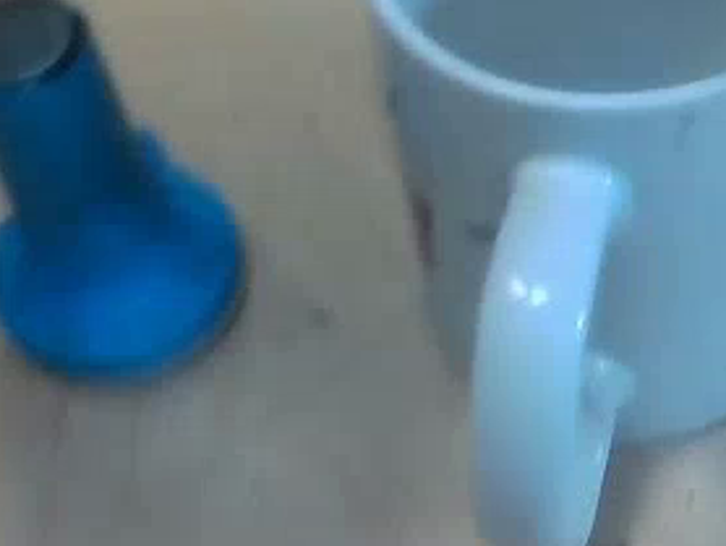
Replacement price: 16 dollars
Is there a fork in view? No, there is no fork in view.
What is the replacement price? 16 dollars
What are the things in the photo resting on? They are resting on a tan, wood-coloured surface.
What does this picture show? It is a blurry close-up of a light-coloured mug with a handle and a blue object with a round base on a tan surface.
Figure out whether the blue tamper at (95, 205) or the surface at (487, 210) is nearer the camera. surface at (487, 210)
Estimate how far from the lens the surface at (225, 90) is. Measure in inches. 14.7
